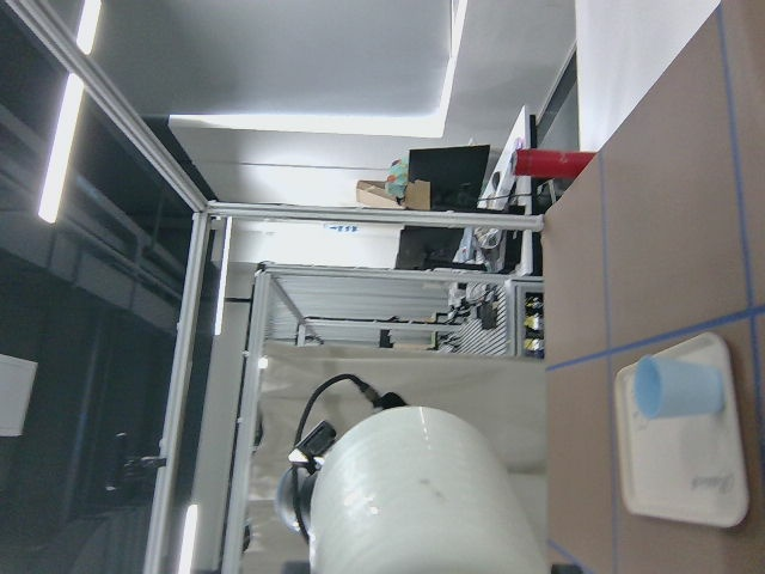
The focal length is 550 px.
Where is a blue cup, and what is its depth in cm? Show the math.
Pixel: (673, 388)
Edges: (676, 360), (681, 415)
Apparent size = sqrt((681 - 676)**2 + (415 - 360)**2) = 55 px
Actual size ~ 6.5 cm
Depth = focal length * actual size / apparent size = 550 * 6.5 / 55 = 65.0 cm
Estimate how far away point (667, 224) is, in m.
0.819
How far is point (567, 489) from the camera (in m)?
1.204
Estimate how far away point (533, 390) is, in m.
1.940
